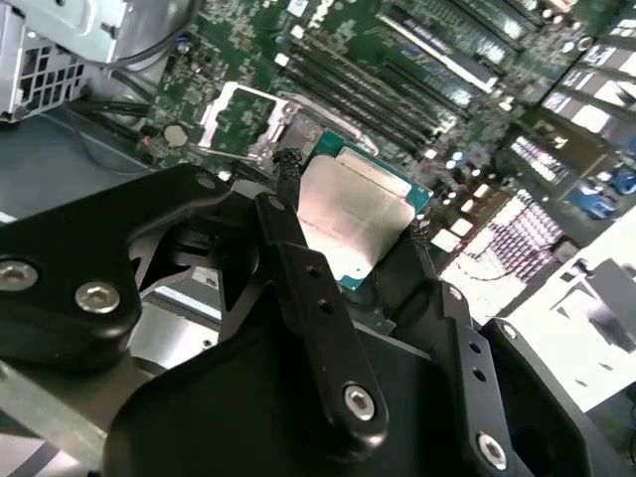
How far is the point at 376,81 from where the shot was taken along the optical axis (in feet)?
1.071

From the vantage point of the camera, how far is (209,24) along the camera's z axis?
31.0 cm

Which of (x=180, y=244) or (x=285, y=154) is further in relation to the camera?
(x=285, y=154)

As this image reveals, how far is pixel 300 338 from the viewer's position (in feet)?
0.233

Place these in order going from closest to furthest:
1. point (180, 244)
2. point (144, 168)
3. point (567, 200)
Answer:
point (180, 244), point (567, 200), point (144, 168)

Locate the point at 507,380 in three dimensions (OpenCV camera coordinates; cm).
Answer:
(4.8, 3.6, 9.9)

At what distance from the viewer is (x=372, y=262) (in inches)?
5.95

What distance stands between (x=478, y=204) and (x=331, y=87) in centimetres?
16.9

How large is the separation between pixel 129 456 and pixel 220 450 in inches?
0.46

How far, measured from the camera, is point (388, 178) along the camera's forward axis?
0.144m

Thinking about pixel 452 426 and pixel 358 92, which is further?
pixel 358 92

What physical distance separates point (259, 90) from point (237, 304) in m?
0.275

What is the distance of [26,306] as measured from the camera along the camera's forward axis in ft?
0.184

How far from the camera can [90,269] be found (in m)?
0.067

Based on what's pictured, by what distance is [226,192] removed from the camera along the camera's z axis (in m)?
0.108

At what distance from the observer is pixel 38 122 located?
13.07 inches

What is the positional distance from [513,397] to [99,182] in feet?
1.058

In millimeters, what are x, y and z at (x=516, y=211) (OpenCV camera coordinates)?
(205, -26, 402)

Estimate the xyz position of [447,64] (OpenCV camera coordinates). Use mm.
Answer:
(87, -114, 258)

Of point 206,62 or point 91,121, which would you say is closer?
point 206,62

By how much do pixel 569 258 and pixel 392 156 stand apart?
17.3 cm

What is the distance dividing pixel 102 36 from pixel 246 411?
0.268 metres

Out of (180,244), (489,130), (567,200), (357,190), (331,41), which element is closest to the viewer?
(180,244)
